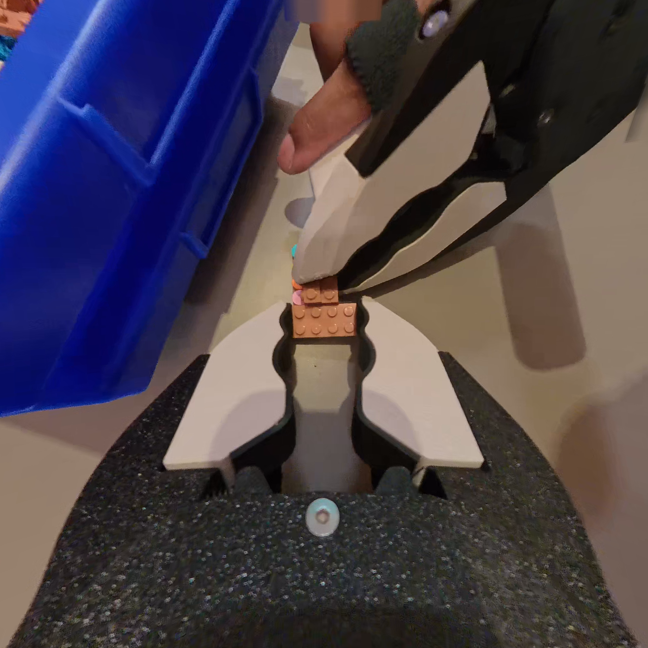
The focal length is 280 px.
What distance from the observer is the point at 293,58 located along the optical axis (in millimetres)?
179

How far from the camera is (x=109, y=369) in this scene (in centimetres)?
9.4

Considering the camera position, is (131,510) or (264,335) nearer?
(131,510)

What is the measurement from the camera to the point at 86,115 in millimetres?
56

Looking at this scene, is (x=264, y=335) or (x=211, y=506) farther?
(x=264, y=335)

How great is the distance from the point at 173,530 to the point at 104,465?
1.04 inches

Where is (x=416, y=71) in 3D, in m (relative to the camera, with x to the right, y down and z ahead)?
(0.024, -0.065, 0.073)

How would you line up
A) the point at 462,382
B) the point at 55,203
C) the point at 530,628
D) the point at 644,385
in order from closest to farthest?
the point at 530,628 → the point at 55,203 → the point at 462,382 → the point at 644,385

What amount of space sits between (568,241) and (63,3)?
0.757 ft

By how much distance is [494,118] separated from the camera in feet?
0.38

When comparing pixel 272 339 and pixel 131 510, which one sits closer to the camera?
pixel 131 510

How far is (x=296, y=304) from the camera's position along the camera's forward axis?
14.0 cm

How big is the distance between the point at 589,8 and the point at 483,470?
0.380ft

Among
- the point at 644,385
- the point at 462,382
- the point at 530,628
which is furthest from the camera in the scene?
the point at 644,385

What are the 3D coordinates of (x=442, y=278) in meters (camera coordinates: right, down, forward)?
(0.068, -0.026, 0.162)

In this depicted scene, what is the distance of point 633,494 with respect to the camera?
5.85 inches

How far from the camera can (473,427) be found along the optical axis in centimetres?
6.9

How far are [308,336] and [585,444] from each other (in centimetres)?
16.0

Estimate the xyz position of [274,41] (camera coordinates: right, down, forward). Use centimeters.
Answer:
(-2.2, -12.8, 12.9)

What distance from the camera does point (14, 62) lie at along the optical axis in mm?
55

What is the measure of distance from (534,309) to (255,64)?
186 mm

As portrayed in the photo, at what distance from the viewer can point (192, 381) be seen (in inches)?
3.27

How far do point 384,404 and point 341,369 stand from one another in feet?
0.25
